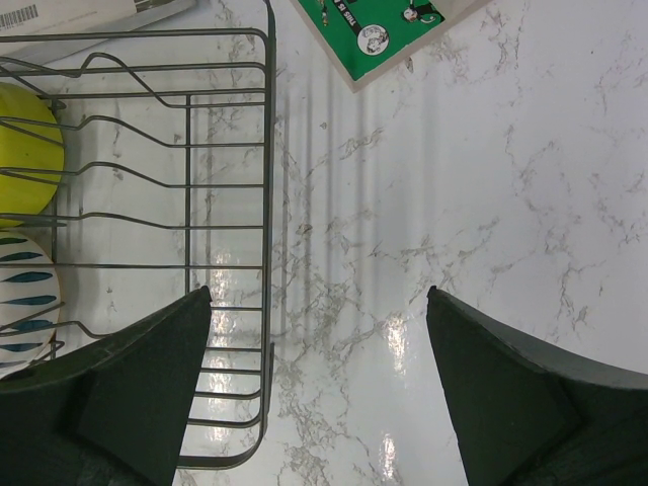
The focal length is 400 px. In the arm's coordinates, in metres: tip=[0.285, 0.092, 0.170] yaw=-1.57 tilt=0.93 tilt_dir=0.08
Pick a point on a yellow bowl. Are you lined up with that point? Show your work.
Yellow bowl: at (23, 196)
Spot straight below the gripper: (340, 282)
Offset right in the image ≈ -0.221 m
Offset up in the image ≈ 0.062 m
Image right, in the arm's axes = (cos(yaw), sin(yaw)) = (cos(-1.57), sin(-1.57)) = (0.001, -1.000)
Image up, in the arm's axes = (-sin(yaw), cos(yaw)) = (1.000, 0.001)
Move = offset right × image right + offset up × image up = -0.221 × (0.001, -1.000) + 0.062 × (1.000, 0.001) = (0.062, 0.221) m
New position = tip + move = (0.285, 0.092) + (0.062, 0.221) = (0.347, 0.313) m
Distance to move = √(0.062² + 0.221²) = 0.230 m
Lined up (within 0.02 m)? 0.230 ≥ 0.02, so no
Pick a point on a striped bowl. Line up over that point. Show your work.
Striped bowl: at (30, 291)
Spot straight below the gripper: (340, 282)
Offset right in the image ≈ -0.210 m
Offset up in the image ≈ -0.005 m
Image right, in the arm's axes = (cos(yaw), sin(yaw)) = (cos(-1.57), sin(-1.57)) = (0.001, -1.000)
Image up, in the arm's axes = (-sin(yaw), cos(yaw)) = (1.000, 0.001)
Move = offset right × image right + offset up × image up = -0.210 × (0.001, -1.000) + (-0.005) × (1.000, 0.001) = (-0.005, 0.210) m
New position = tip + move = (0.285, 0.092) + (-0.005, 0.210) = (0.280, 0.302) m
Distance to move = √((-0.005)² + 0.210²) = 0.210 m
Lined up to begin with (within 0.02 m)? 0.210 ≥ 0.02, so no
